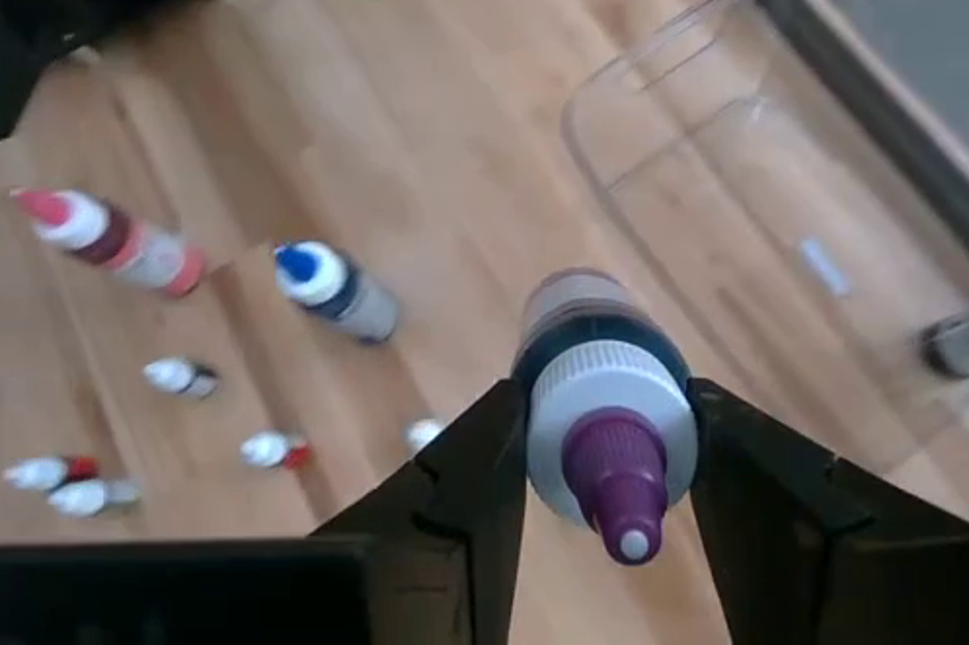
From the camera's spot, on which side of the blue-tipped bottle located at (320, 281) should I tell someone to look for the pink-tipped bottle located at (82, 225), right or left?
Left.
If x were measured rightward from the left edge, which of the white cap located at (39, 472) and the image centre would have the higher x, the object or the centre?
The centre.
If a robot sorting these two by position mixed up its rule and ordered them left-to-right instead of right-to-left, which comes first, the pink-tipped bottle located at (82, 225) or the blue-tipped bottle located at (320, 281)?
The pink-tipped bottle.
